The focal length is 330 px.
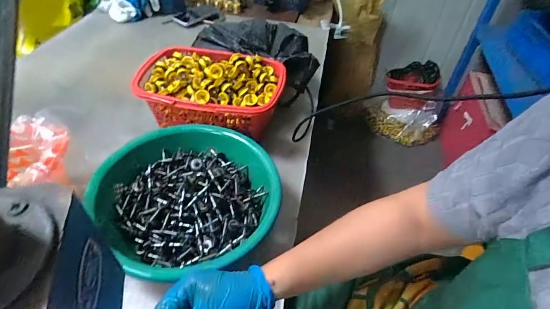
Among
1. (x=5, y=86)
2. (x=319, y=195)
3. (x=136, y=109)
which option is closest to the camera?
(x=5, y=86)

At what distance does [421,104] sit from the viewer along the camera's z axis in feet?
4.746

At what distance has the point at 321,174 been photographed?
166.0 centimetres

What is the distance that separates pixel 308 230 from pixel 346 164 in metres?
0.391

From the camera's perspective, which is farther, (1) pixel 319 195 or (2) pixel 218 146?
(1) pixel 319 195

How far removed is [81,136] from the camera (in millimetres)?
609

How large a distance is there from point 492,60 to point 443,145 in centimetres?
39.9

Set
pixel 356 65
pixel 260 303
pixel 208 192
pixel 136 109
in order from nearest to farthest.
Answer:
pixel 260 303 < pixel 208 192 < pixel 136 109 < pixel 356 65

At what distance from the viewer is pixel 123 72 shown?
2.785 feet

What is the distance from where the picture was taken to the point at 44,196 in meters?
0.137

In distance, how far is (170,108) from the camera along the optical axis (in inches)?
23.76

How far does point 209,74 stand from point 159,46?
45.5 cm

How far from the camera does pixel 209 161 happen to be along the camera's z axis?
0.550 metres

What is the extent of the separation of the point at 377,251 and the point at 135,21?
98.2 cm

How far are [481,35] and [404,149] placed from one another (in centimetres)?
55.6

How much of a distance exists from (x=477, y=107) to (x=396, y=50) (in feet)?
1.752

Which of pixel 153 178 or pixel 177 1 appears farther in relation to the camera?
pixel 177 1

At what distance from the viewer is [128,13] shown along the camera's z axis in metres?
1.007

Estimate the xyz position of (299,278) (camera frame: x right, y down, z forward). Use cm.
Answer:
(2.6, 13.2, 35.0)

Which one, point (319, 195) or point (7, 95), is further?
point (319, 195)

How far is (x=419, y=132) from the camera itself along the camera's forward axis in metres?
1.499

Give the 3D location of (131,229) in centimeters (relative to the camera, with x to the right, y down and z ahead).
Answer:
(-21.5, 11.3, 49.3)

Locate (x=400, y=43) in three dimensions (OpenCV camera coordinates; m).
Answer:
(0.642, -0.566, 1.683)
